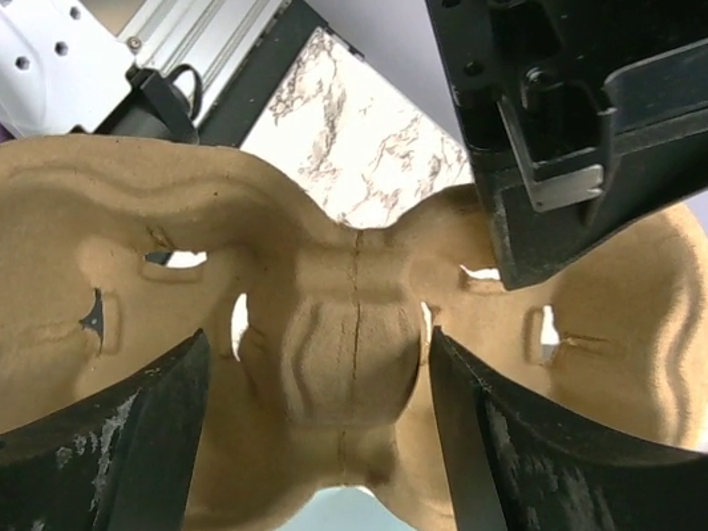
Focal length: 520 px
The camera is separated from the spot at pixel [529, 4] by 8.1 centimeters.
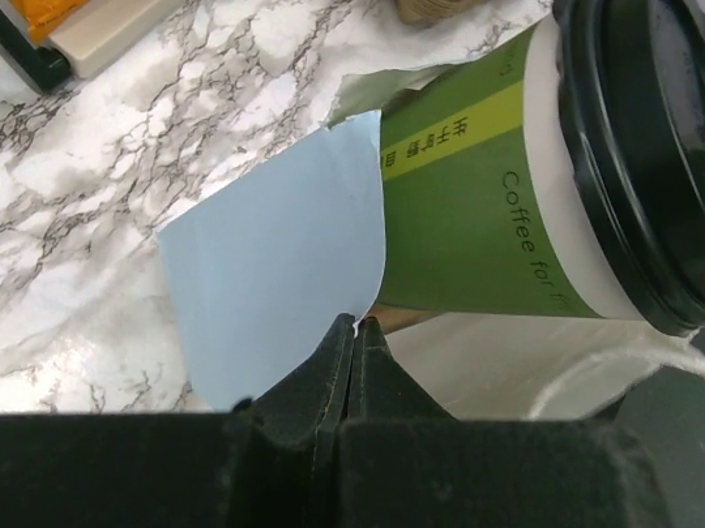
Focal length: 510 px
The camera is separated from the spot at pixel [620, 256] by 9.6 centimeters.
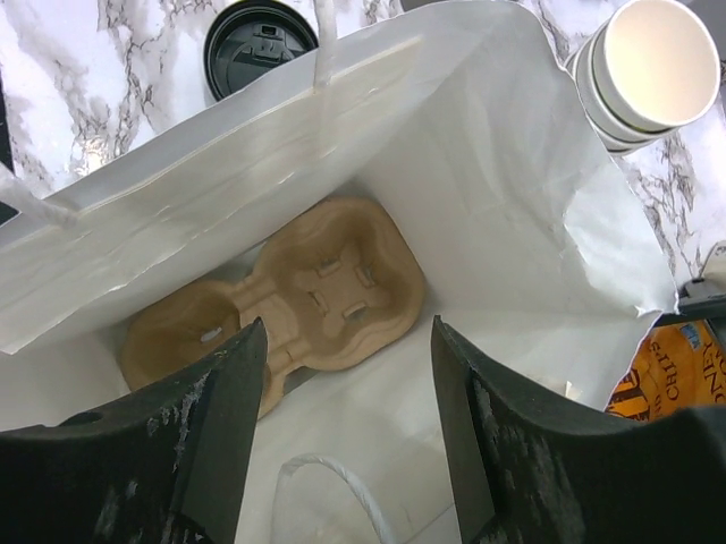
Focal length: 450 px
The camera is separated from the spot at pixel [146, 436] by 6.8 centimeters.
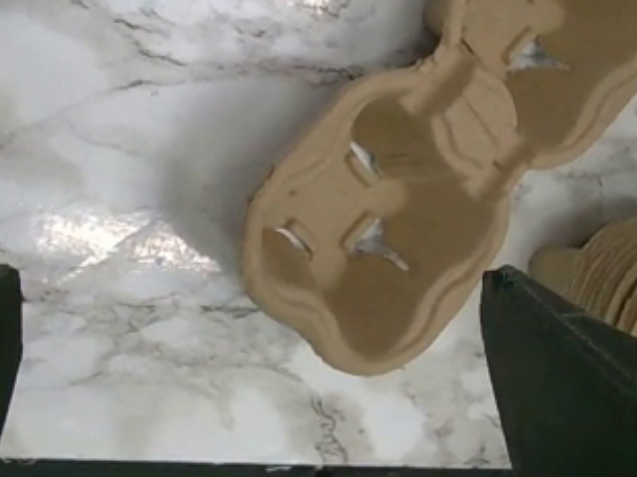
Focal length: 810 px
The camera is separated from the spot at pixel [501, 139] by 31.2 centimeters.
